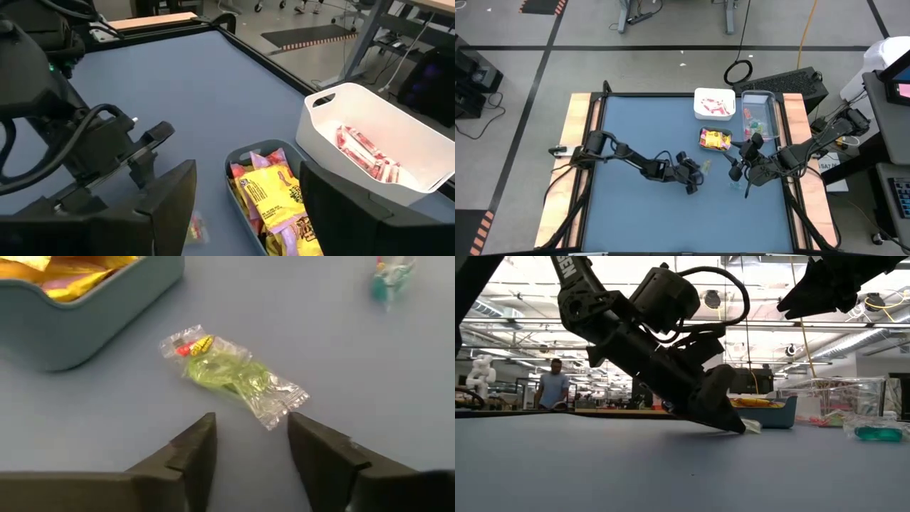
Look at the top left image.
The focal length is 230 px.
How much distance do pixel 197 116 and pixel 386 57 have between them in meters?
2.84

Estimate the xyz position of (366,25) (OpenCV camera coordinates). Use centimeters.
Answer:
(124.4, -93.7, 207.3)

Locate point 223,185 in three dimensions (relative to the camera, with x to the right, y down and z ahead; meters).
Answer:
(-0.008, 0.079, 0.325)

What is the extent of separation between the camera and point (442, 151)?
12.65 inches

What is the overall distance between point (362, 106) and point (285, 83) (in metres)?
0.18

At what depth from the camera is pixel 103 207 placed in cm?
23.6

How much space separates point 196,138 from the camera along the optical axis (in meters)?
0.38

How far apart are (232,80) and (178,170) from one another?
1.472 ft

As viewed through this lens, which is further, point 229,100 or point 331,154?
point 229,100

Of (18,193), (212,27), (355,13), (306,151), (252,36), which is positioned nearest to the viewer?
(18,193)

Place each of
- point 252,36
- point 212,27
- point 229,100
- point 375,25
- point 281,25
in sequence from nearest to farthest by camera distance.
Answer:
1. point 229,100
2. point 212,27
3. point 375,25
4. point 252,36
5. point 281,25

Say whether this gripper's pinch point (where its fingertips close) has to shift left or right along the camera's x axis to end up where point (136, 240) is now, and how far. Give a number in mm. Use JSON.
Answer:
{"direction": "left", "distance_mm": 31}

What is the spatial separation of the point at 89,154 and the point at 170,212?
17.9 centimetres

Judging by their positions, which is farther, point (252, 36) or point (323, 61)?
point (252, 36)

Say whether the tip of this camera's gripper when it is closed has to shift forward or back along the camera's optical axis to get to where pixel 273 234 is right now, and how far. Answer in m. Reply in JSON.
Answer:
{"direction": "forward", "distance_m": 0.128}

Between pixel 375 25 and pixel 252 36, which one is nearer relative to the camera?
pixel 375 25

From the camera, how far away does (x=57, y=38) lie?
0.23m

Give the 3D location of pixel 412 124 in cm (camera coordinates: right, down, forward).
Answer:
(27.9, -0.8, 34.8)

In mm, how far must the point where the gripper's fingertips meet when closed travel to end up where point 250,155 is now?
197

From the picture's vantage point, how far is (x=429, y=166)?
1.100ft

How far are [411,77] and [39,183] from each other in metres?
2.47

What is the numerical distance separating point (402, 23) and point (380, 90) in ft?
2.11

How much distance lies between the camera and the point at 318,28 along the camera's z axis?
3.19 metres

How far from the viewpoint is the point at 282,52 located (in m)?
2.54

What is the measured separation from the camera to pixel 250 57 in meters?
0.61

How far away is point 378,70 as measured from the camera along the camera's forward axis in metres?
2.31

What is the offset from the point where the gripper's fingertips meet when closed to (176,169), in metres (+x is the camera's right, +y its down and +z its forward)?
(-0.032, -0.003, -0.017)
